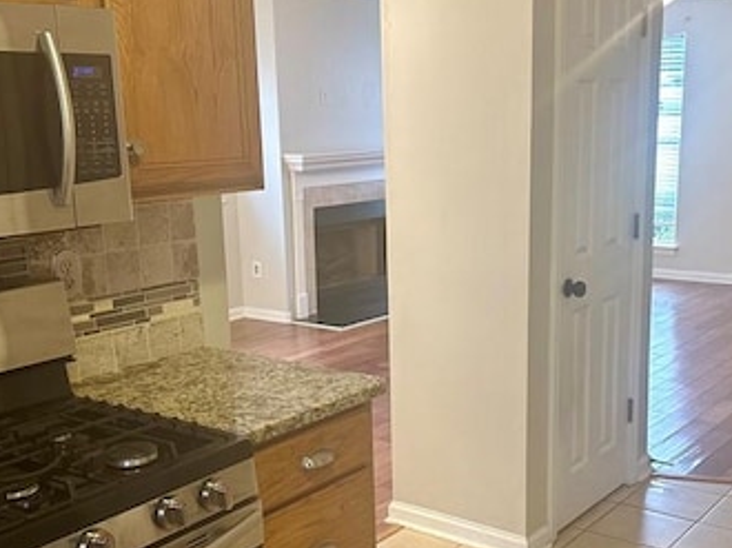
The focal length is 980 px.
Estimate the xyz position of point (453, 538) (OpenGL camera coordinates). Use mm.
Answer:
(308, -927, -3362)

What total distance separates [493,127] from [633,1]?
2.65ft

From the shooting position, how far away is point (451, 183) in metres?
3.21

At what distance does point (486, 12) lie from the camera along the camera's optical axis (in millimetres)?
3056

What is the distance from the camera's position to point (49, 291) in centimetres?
208

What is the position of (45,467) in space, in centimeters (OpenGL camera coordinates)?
(-54, -33, -167)

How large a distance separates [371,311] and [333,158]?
1.14 meters

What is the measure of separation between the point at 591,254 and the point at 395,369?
799mm

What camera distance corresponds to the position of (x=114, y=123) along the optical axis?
191 cm

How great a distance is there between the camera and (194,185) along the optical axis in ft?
7.00

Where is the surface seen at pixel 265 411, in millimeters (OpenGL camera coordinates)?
(-205, -282, -1990)

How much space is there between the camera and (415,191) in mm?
3314

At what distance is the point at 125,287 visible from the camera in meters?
2.31

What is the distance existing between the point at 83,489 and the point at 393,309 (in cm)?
195

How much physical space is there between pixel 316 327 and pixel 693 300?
295cm

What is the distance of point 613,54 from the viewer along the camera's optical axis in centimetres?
336

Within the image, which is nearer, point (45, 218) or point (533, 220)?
point (45, 218)

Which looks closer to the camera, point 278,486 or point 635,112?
point 278,486

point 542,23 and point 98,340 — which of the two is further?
point 542,23

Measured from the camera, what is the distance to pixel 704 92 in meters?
7.90

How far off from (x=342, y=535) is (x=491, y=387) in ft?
3.81

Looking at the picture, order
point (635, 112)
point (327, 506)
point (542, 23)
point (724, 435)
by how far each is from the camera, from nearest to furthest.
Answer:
point (327, 506), point (542, 23), point (635, 112), point (724, 435)

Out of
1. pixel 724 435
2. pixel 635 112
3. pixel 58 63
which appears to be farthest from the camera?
pixel 724 435
